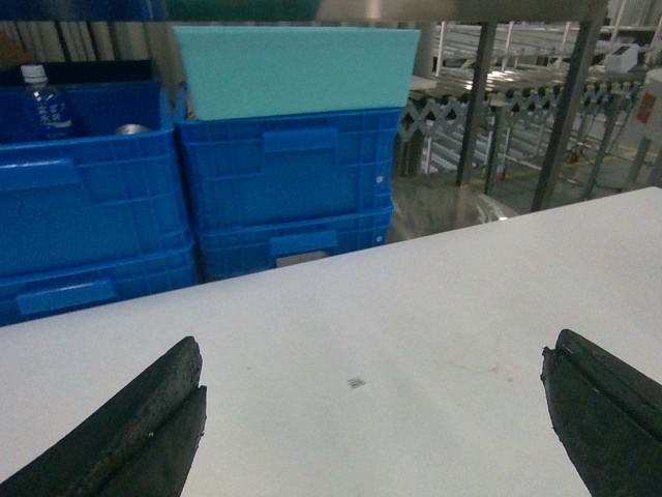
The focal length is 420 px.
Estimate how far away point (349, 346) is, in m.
0.466
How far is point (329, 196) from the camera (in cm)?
63.5
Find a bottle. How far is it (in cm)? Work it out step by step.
Pixel: (40, 97)
Edge pixels: (25, 113), (60, 93)
Span in the image = sqrt((60 - 25)**2 + (113 - 93)**2) = 40 px
Real span ~ 6.3 cm
Depth = focal length * real span / span in the image = 420 * 6.3 / 40 = 66.2 cm
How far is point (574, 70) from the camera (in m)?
1.052
